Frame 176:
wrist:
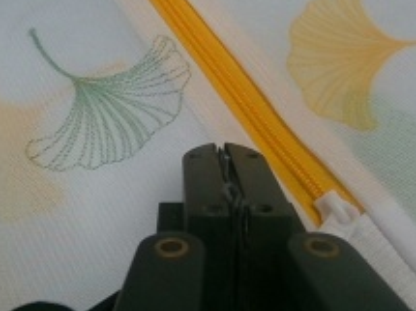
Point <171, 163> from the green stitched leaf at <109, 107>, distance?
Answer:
26 mm
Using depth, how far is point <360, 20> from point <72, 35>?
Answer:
91 mm
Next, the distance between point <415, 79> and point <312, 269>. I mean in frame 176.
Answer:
83 mm
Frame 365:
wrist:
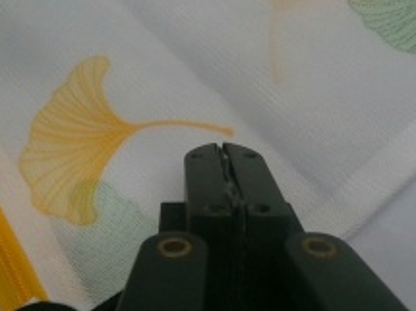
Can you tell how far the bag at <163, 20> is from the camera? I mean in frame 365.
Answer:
138 mm
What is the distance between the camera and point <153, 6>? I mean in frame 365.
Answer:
141 mm
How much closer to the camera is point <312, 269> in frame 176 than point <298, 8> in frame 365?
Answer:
71 mm
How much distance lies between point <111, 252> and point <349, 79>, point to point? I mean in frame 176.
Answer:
82 mm
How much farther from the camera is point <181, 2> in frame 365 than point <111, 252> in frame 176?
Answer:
36 mm
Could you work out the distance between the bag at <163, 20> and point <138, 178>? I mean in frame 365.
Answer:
57 mm
